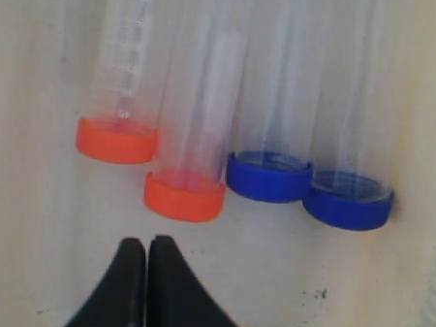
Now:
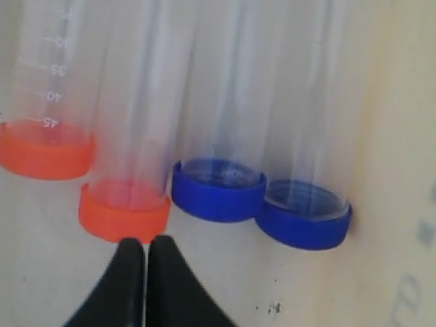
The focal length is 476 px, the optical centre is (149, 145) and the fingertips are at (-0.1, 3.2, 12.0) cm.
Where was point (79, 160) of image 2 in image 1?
[147, 147]
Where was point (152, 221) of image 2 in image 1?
[208, 202]
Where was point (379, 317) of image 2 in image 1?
[419, 290]
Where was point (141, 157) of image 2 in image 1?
[198, 146]
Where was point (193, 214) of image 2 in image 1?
[245, 196]
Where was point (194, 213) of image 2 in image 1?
[246, 195]
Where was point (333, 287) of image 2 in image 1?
[378, 269]
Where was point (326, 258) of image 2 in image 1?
[370, 242]
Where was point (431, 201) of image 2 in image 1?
out of view
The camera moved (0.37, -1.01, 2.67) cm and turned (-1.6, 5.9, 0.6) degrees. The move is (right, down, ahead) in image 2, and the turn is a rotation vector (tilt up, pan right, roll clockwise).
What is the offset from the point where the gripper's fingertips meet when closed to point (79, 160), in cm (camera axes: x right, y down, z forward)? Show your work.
Match in image 1: (147, 147)
Lens distortion: small
Without the rotation = (147, 147) rotated by (1.6, -5.9, -0.6) degrees = (98, 134)
Disparity in y = 134 - 160 = -26 px
Pixels from centre = 134 - 145 = -11 px
Depth = (focal length × move down - pixels from centre × move ahead) / disparity = (476 × (-1.01) - (-11) × 2.67) / (-26) = (-480.76 - (-29.37)) / (-26) = -451.39 / (-26) = 17.4 cm
Right of the camera = (x - centre x) × depth / focal length = (79 - 149) × 17.4 / 476 = -2.6 cm
Down from the camera = (y - centre y) × depth / focal length = (160 - 145) × 17.4 / 476 = 0.5 cm
From the fingertips = (right, down, depth) - fingertips = (-2.6, 0.5, 17.4) - (-0.1, 3.2, 12.0) = (-2.5, -2.7, 5.4) cm
Between the fingers? no
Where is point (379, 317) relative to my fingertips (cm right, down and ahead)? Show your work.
Match in image 1: (419, 290)
Lens distortion: small
Without the rotation = (419, 290) rotated by (1.6, -5.9, -0.6) degrees = (357, 266)
Disparity in y = 266 - 317 = -51 px
Pixels from centre = 266 - 145 = 121 px
Depth = (focal length × move down - pixels from centre × move ahead) / disparity = (476 × (-1.01) - 121 × 2.67) / (-51) = (-480.76 - 323.07) / (-51) = -803.83 / (-51) = 15.8 cm
Right of the camera ≈ 7.5 cm
Down from the camera ≈ 5.6 cm
From the fingertips = (right, down, depth) - fingertips = (7.5, 5.6, 15.8) - (-0.1, 3.2, 12.0) = (7.6, 2.4, 3.8) cm
Between the fingers? no
